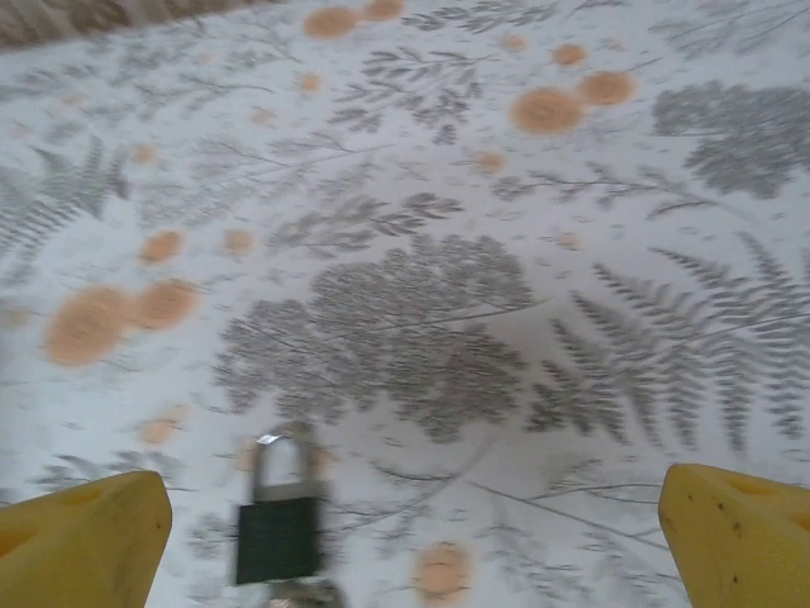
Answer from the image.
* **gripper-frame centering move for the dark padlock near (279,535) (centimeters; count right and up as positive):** [-5.0, -8.8]
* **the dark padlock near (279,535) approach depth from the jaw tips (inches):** 2.5
